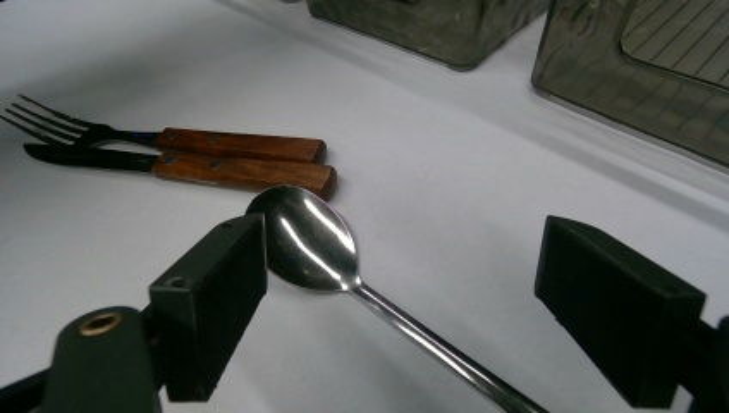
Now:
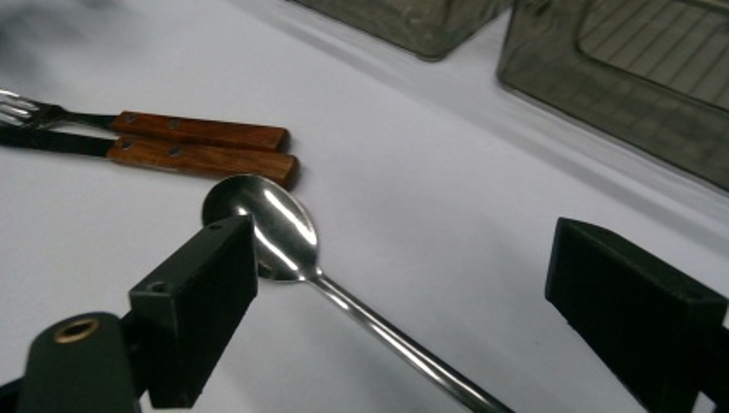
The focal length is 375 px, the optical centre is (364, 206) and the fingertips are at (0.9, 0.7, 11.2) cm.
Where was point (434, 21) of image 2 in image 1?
[465, 31]
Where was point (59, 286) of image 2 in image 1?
[107, 295]
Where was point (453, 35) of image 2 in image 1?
[484, 44]
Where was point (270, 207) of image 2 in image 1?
[310, 217]
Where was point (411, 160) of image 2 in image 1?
[448, 169]
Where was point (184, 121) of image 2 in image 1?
[224, 135]
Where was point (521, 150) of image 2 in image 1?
[561, 156]
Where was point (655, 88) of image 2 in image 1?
[705, 86]
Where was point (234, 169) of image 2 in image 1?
[273, 181]
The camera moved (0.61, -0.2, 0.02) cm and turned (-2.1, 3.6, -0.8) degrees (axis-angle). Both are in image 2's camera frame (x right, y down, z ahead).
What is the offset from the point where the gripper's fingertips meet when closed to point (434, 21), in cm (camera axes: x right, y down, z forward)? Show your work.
In image 1: (465, 31)
Lens distortion: small, but the parallax is too slight for a reliable depth
Depth by eye ≈ 19.8 cm
Right of the camera = (x - centre x) · depth / focal length = (434 - 364) · 19.8 / 375 = 3.7 cm
Down from the camera = (y - centre y) · depth / focal length = (21 - 206) · 19.8 / 375 = -9.8 cm
Offset = (right, down, depth) - fingertips = (3.7, -9.8, 19.8) - (0.9, 0.7, 11.2) = (2.8, -10.5, 8.6) cm
Would closing now pinch that exact spot? no
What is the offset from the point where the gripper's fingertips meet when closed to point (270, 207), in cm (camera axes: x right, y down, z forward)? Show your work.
In image 1: (310, 217)
Lens distortion: small
Corrected for the turn = (310, 217) rotated by (2.1, -3.6, 0.8) degrees = (286, 202)
Disparity in x = 286 - 270 = 16 px
Pixels from centre = 286 - 364 = -78 px
Depth = (focal length · move right - pixels from centre · move ahead) / disparity = (375 · 0.61 - (-78) · 0.02) / 16 = (228.75 - (-1.56)) / 16 = 230.31 / 16 = 14.4 cm
Right of the camera = (x - centre x) · depth / focal length = (270 - 364) · 14.4 / 375 = -3.6 cm
Down from the camera = (y - centre y) · depth / focal length = (207 - 206) · 14.4 / 375 = 0.0 cm
Offset = (right, down, depth) - fingertips = (-3.6, 0.0, 14.4) - (0.9, 0.7, 11.2) = (-4.5, -0.7, 3.2) cm
Would closing now pinch that exact spot? no
